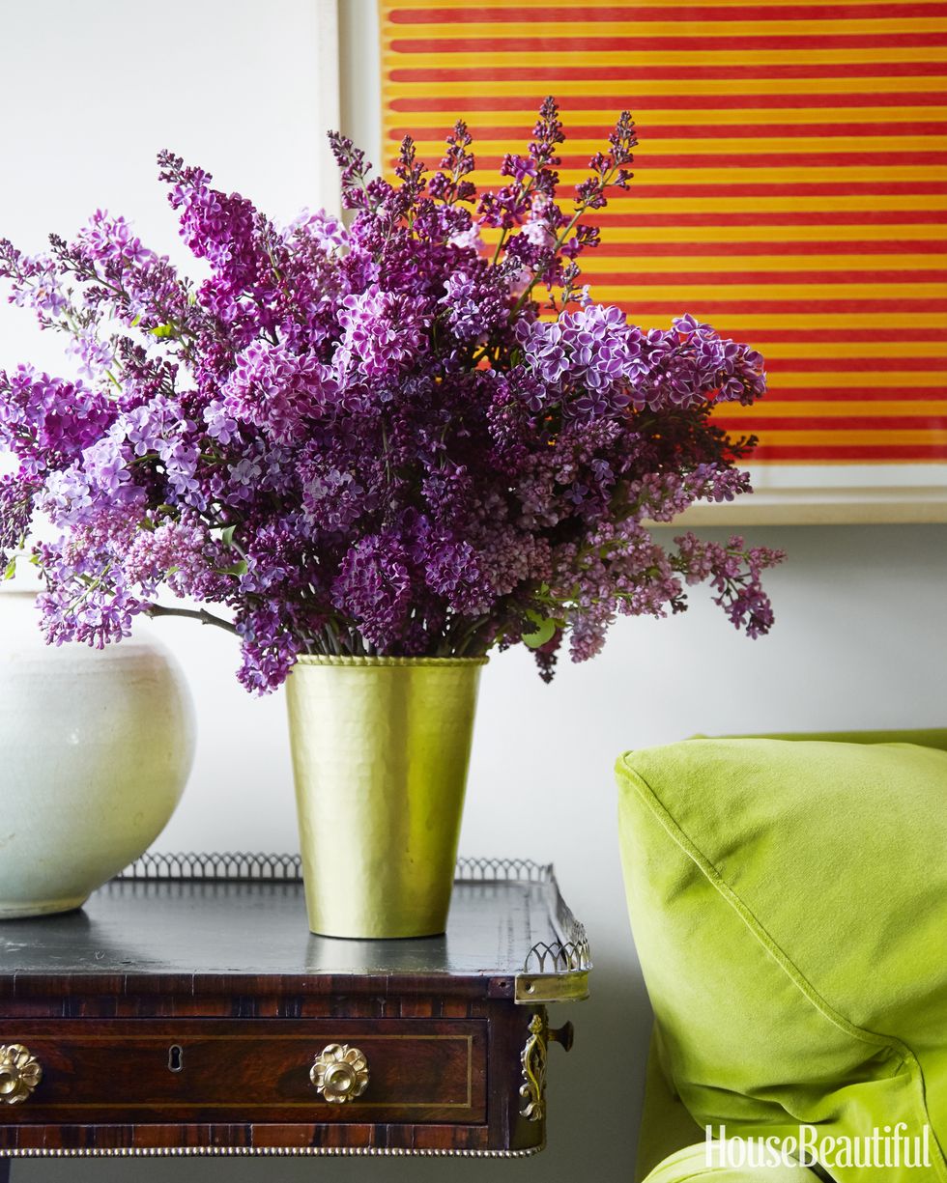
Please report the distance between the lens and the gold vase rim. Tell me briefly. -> Its depth is about 5 ft.
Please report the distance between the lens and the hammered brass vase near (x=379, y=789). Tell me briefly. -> Its depth is about 5 ft.
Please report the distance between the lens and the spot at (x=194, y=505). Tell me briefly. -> Its depth is about 5 ft.
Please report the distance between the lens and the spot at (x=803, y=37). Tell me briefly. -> Its depth is about 6 ft.
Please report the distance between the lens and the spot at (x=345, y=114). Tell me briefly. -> Its depth is about 6 ft.
